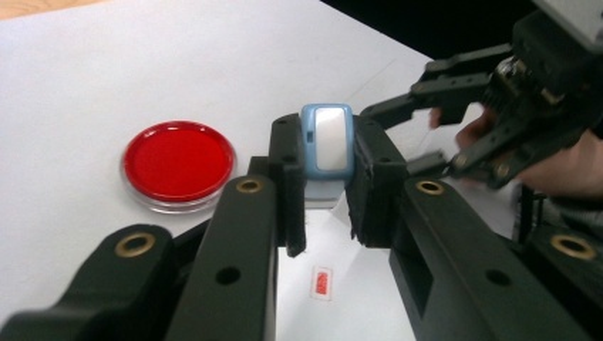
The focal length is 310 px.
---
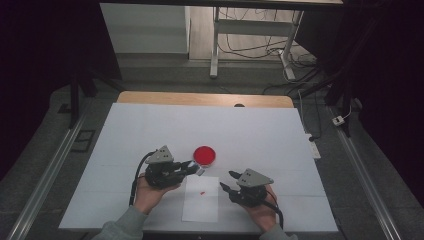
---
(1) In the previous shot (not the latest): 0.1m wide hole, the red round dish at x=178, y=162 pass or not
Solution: Yes
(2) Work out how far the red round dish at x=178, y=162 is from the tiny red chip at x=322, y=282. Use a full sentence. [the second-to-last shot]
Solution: As the crow flies, the red round dish at x=178, y=162 to the tiny red chip at x=322, y=282 is 0.13m.
